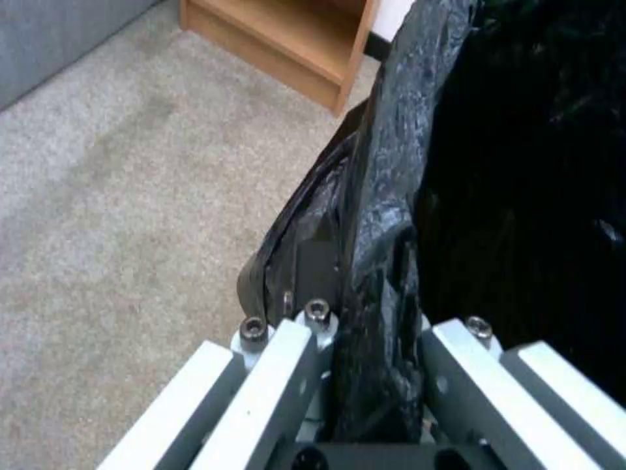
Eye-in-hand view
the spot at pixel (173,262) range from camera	42.0 centimeters.
